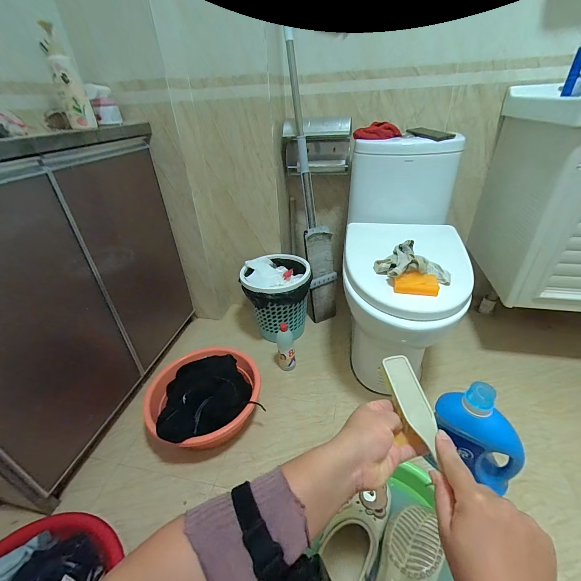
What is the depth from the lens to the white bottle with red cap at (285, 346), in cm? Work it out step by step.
Edge pixels: (283, 323), (288, 371)
True size parallel to the image plane ≈ 17.5 cm
Apparent size = √((288 - 283)² + (371 - 323)²) = 48 px
Focal length ≈ 290 px
Depth = focal length · true size / apparent size = 290 · 17.5 / 48 = 105.7 cm
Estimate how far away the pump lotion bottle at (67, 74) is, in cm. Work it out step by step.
Edge pixels: (44, 19), (85, 129)
True size parallel to the image plane ≈ 28.7 cm
Apparent size = √((85 - 44)² + (129 - 19)²) = 117 px
Depth = focal length · true size / apparent size = 290 · 28.7 / 117 = 71.1 cm
